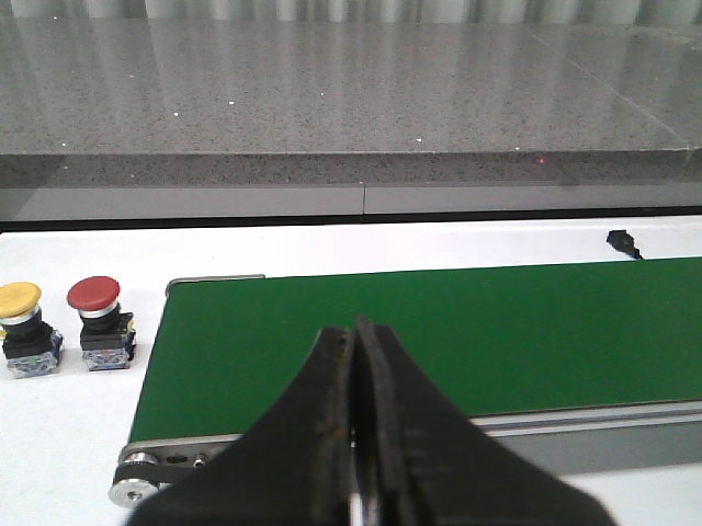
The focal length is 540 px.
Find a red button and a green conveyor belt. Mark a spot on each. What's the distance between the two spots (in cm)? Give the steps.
Red button: at (95, 293), depth ≈ 42.2 cm
Green conveyor belt: at (546, 336), depth ≈ 39.9 cm
Offset across the image ≈ 34.5 cm
Depth offset = 42.2 − 39.9 = 2.3 cm
Straight-line distance = √(offset across the image² + depth offset²) = √(34.5² + 2.3²) = 34.6 cm
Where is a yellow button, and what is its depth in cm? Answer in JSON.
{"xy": [20, 296], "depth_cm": 41.6}
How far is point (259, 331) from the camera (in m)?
0.40
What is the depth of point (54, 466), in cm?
38.0
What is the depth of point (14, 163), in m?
0.57
